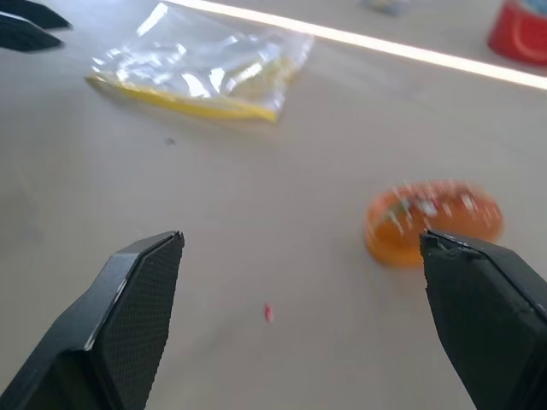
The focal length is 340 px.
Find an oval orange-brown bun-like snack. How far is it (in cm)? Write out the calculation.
Position in the image: (453, 207)
Edge pixels: (366, 240), (492, 198)
Size in pixels = sqrt((492 - 366)^2 + (240 - 198)^2) = 133 px
Physical size ≈ 7.8 cm
Distance = focal length * physical size / size in pixels = 340 * 7.8 / 133 = 19.9 cm
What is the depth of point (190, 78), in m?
0.344
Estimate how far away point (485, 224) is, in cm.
18.8
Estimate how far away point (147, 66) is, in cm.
36.1
